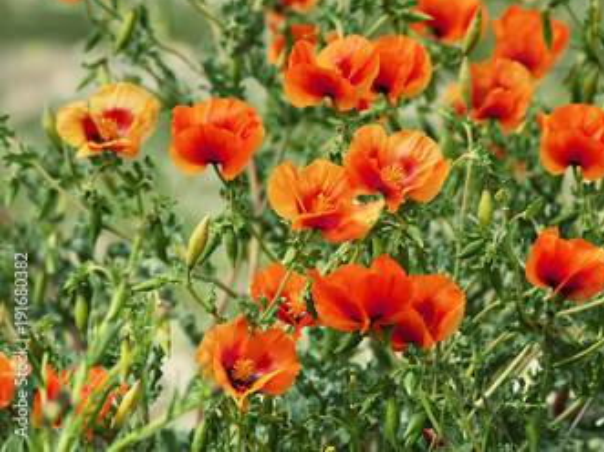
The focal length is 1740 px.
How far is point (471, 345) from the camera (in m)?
0.768
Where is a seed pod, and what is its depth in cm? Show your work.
Position in the image: (197, 243)
Endpoints: (187, 272), (208, 215)
Size in pixels = sqrt((208 - 187)**2 + (272 - 215)**2) = 61 px
Real size ~ 2.6 cm
Depth = focal length * real size / size in pixels = 1740 * 2.6 / 61 = 74.2 cm
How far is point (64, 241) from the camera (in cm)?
94.1
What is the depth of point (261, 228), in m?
0.937
